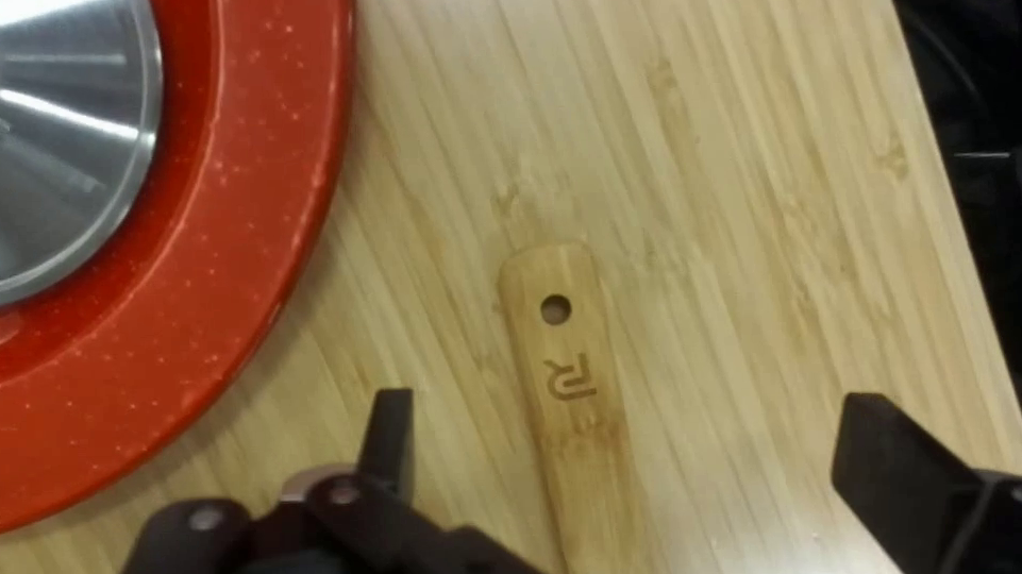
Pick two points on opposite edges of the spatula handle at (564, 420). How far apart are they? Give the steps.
Real span ≈ 2.6 cm
Endpoints: (529, 429), (624, 407)
Span in the image = sqrt((624 - 529)^2 + (429 - 407)^2) = 98 px
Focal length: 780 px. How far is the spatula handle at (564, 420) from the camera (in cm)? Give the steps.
Depth = focal length * real span / span in the image = 780 * 2.6 / 98 = 20.7 cm
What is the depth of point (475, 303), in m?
0.210
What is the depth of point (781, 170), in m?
0.207
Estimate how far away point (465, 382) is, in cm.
21.3
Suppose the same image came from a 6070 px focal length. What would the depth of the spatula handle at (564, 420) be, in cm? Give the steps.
Depth = focal length * real span / span in the image = 6070 * 2.6 / 98 = 161.0 cm
